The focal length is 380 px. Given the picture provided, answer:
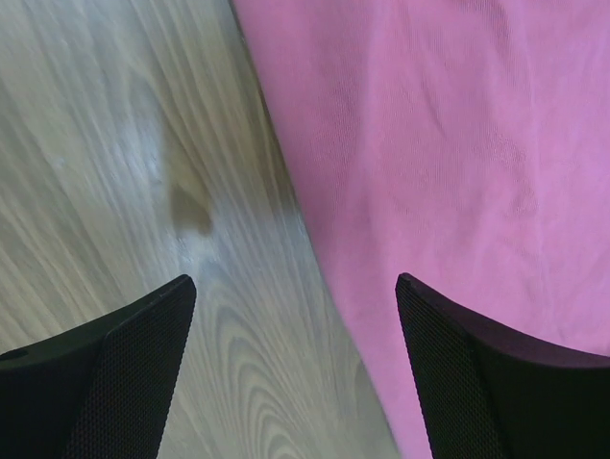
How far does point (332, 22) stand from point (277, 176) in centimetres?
6.2

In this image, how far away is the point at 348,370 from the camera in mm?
220

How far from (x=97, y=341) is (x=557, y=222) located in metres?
0.206

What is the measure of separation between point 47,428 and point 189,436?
18.6 centimetres

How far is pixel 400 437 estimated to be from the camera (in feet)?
0.835

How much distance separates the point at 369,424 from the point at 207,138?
208 mm

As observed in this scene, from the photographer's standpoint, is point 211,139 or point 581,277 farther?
point 581,277

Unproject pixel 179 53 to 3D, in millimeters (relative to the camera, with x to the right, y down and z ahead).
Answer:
(-45, -63, 136)

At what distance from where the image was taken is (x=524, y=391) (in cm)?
6.1

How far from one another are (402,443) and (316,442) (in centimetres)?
6.2

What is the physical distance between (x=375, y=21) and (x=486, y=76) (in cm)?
5.2

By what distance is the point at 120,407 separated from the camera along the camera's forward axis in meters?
0.092

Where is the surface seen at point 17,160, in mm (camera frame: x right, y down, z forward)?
(-111, -27, 145)

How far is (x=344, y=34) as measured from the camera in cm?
13.8

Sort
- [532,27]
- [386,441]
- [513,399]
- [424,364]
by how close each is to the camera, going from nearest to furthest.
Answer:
[513,399] < [424,364] < [532,27] < [386,441]

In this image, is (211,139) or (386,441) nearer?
(211,139)

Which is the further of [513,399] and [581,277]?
[581,277]

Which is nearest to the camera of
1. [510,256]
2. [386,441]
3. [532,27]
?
[532,27]

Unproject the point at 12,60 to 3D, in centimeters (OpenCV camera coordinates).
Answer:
(-10.1, -5.8, 13.0)

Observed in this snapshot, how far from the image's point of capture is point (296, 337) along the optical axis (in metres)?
0.203

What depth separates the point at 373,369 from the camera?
0.220 metres

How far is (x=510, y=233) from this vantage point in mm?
188

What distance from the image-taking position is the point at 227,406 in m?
0.221
